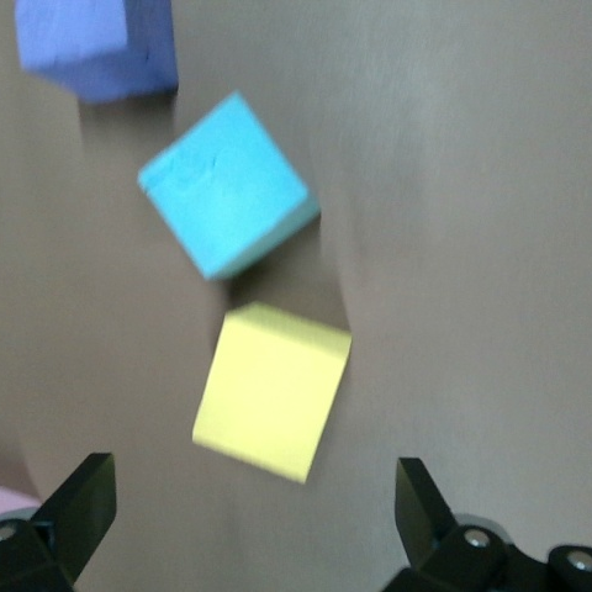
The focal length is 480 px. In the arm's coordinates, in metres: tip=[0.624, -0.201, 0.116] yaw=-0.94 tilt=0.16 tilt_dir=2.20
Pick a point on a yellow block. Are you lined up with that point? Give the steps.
Yellow block: at (278, 364)
Spot straight below the gripper: (286, 421)
Gap right in the picture ≈ -0.003 m
Gap up in the picture ≈ 0.028 m
Picture right, in the arm's axes = (cos(yaw), sin(yaw)) = (cos(-0.94), sin(-0.94)) = (0.590, -0.808)
Picture up, in the arm's axes = (-sin(yaw), cos(yaw)) = (0.808, 0.590)
Move = gap right × picture right + gap up × picture up = -0.003 × (0.590, -0.808) + 0.028 × (0.808, 0.590) = (0.021, 0.019) m
Goal = tip + move = (0.624, -0.201) + (0.021, 0.019) = (0.645, -0.182) m
Length of the move = √(0.021² + 0.019²) = 0.028 m
Lined up (within 0.02 m)? 0.028 ≥ 0.02, so no
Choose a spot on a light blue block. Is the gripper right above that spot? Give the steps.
Light blue block: at (223, 185)
Spot straight below the gripper: (286, 421)
Gap right in the picture ≈ -0.027 m
Gap up in the picture ≈ 0.111 m
Picture right, in the arm's axes = (cos(yaw), sin(yaw)) = (cos(-0.94), sin(-0.94)) = (0.590, -0.808)
Picture up, in the arm's axes = (-sin(yaw), cos(yaw)) = (0.808, 0.590)
Move = gap right × picture right + gap up × picture up = -0.027 × (0.590, -0.808) + 0.111 × (0.808, 0.590) = (0.074, 0.087) m
Goal = tip + move = (0.624, -0.201) + (0.074, 0.087) = (0.698, -0.114) m
Length of the move = √(0.074² + 0.087²) = 0.114 m
Lined up (within 0.02 m)? 0.114 ≥ 0.02, so no
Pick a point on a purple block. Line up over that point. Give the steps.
Purple block: at (107, 49)
Spot straight below the gripper: (286, 421)
Gap right in the picture ≈ -0.083 m
Gap up in the picture ≈ 0.177 m
Picture right, in the arm's axes = (cos(yaw), sin(yaw)) = (cos(-0.94), sin(-0.94)) = (0.590, -0.808)
Picture up, in the arm's axes = (-sin(yaw), cos(yaw)) = (0.808, 0.590)
Move = gap right × picture right + gap up × picture up = -0.083 × (0.590, -0.808) + 0.177 × (0.808, 0.590) = (0.094, 0.171) m
Goal = tip + move = (0.624, -0.201) + (0.094, 0.171) = (0.718, -0.030) m
Length of the move = √(0.094² + 0.171²) = 0.195 m
Lined up to begin with (within 0.02 m)? 0.195 ≥ 0.02, so no
